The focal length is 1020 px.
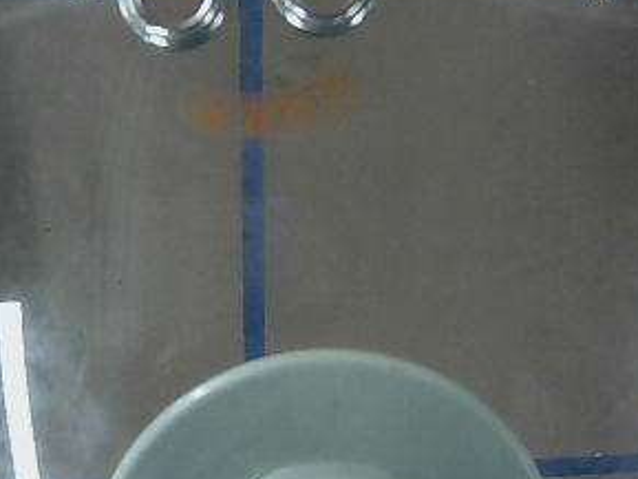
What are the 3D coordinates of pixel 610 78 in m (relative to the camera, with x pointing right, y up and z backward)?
(0.122, 0.068, -0.433)

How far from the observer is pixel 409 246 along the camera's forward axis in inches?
17.80

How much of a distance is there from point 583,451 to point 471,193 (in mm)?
143

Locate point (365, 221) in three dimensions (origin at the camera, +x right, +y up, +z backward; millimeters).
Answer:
(20, 8, -439)

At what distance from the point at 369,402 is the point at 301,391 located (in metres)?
0.01

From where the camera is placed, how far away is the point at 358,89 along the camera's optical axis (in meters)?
0.41

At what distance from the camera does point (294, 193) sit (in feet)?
1.38

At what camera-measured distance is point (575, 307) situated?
47.6cm

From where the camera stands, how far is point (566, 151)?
0.45 m

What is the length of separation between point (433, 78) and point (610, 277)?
5.12 inches

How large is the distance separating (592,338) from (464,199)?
92 mm

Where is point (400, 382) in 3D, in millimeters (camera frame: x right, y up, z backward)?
(12, -21, -154)

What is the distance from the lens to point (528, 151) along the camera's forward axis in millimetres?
449

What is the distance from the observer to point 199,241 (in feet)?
1.31

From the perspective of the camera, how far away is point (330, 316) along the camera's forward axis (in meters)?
0.45

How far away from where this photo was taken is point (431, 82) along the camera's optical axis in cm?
42.0

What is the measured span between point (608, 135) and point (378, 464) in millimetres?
328
